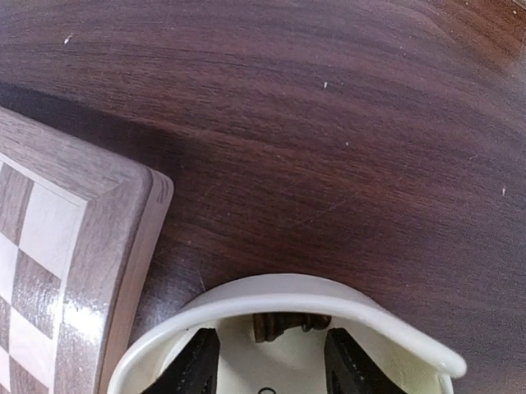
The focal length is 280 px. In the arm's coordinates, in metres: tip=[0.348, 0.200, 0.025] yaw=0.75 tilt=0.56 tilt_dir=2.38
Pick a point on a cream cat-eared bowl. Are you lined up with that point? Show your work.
Cream cat-eared bowl: pixel (288, 364)
Spot straight below the gripper: (272, 338)
Gap right in the picture ≈ 0.006 m
Gap up in the picture ≈ -0.014 m
Picture right, in the arm's axes = (cos(yaw), sin(yaw)) = (cos(0.75), sin(0.75)) = (0.732, 0.682)
Picture up, in the arm's axes = (-sin(yaw), cos(yaw)) = (-0.682, 0.732)
Move = gap right * picture right + gap up * picture up = 0.006 * (0.732, 0.682) + (-0.014) * (-0.682, 0.732) = (0.014, -0.006) m
New position = tip + move = (0.348, 0.200) + (0.014, -0.006) = (0.362, 0.194) m
Distance to move = sqrt(0.014^2 + (-0.006)^2) = 0.015 m
Lined up (within 0.02 m)? 0.015 < 0.02, so yes
